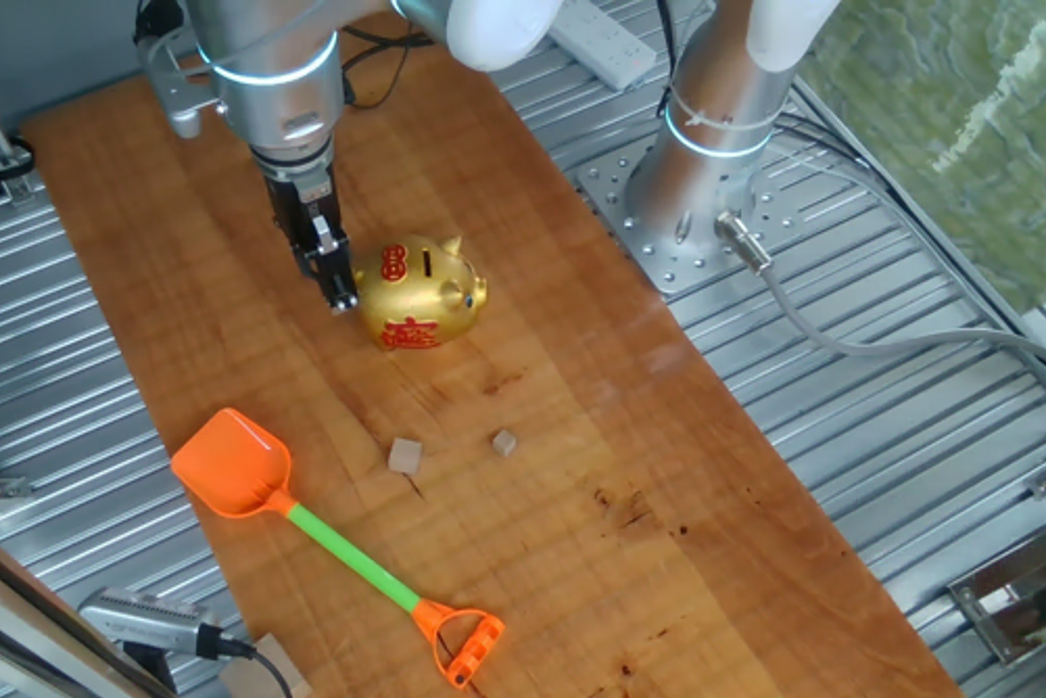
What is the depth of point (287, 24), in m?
0.647
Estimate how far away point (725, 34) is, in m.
0.956
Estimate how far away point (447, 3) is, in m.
0.622
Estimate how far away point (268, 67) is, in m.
0.673
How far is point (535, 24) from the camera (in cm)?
65.6
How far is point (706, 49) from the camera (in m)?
0.989
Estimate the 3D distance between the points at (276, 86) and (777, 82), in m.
0.555
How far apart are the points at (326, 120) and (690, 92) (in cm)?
46.6
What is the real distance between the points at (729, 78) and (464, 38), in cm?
45.4
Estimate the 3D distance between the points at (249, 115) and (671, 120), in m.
0.555
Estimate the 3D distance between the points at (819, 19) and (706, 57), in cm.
11.3
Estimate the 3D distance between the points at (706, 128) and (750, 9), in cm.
17.1
